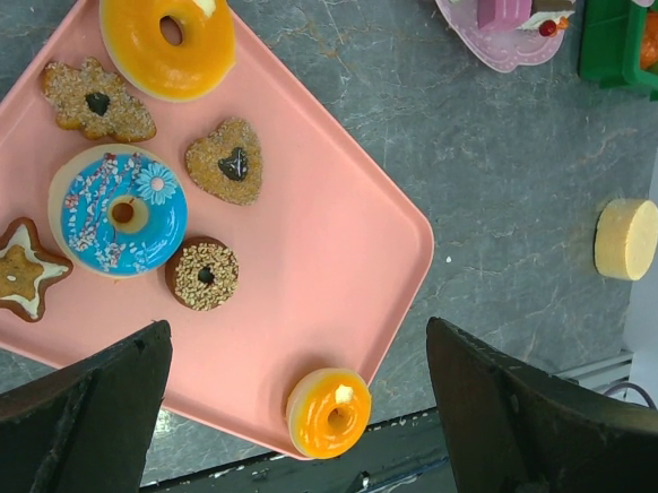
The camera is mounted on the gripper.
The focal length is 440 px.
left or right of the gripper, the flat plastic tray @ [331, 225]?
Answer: Right, as far as I can tell.
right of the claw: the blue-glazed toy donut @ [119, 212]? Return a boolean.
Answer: false
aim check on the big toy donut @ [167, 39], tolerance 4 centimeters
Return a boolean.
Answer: false
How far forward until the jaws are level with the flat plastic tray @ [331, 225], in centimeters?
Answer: I'd say 16.1 centimeters.
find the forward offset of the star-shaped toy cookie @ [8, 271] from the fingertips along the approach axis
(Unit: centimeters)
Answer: 5.5 centimeters.
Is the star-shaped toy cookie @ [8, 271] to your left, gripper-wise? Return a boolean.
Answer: true
